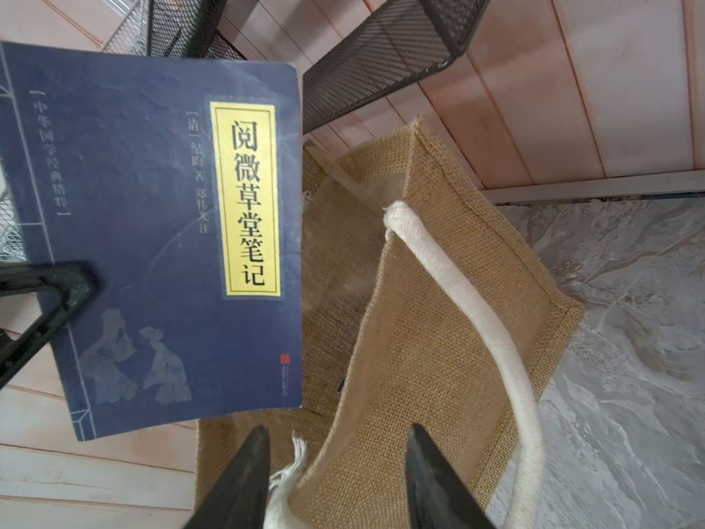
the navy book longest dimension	166mm
